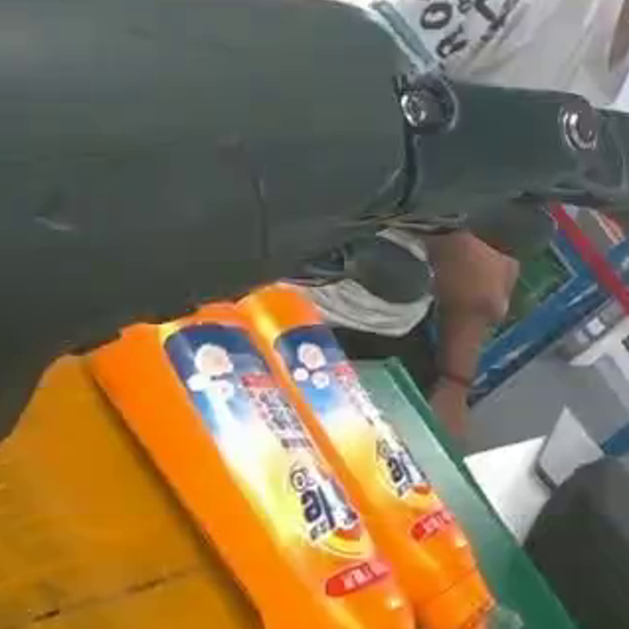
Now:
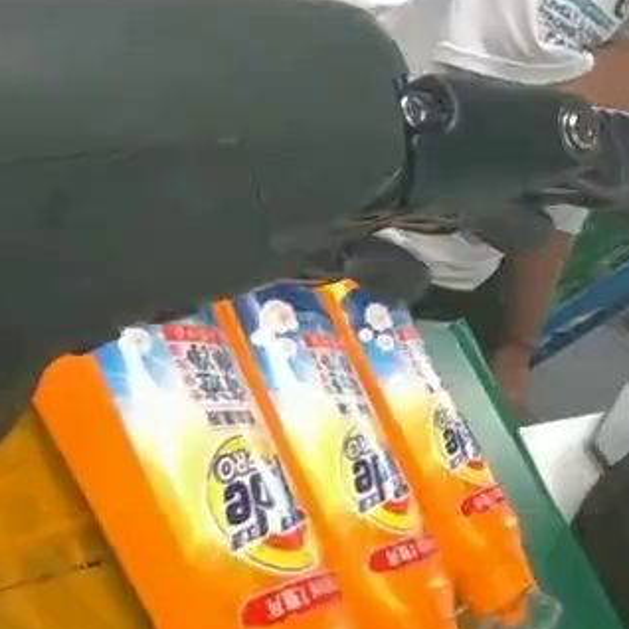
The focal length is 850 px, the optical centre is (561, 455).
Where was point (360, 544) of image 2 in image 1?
[315, 572]
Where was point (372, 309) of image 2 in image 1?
[305, 349]
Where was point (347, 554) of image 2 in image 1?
[303, 583]
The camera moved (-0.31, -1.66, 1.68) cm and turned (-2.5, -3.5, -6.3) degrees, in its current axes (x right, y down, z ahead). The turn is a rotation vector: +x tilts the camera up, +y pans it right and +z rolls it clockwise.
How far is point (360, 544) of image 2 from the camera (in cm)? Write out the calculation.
Match in image 1: (315, 572)
Lens distortion: small
Without the rotation = (315, 572) rotated by (2.5, 3.5, 6.3) degrees = (362, 509)
Disparity in y = 509 - 544 = -35 px
Pixels from centre = 509 - 455 = 54 px
Depth = (focal length * move down - pixels from centre * move ahead) / disparity = (850 * (-1.66) - 54 * 1.68) / (-35) = (-1411 - 90.72) / (-35) = -1501.72 / (-35) = 42.9 cm
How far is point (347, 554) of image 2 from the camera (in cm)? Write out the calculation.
Match in image 1: (303, 583)
Lens distortion: small
Without the rotation = (303, 583) rotated by (2.5, 3.5, 6.3) degrees = (350, 518)
Disparity in y = 518 - 554 = -36 px
Pixels from centre = 518 - 455 = 63 px
Depth = (focal length * move down - pixels from centre * move ahead) / disparity = (850 * (-1.66) - 63 * 1.68) / (-36) = (-1411 - 105.84) / (-36) = -1516.84 / (-36) = 42.1 cm
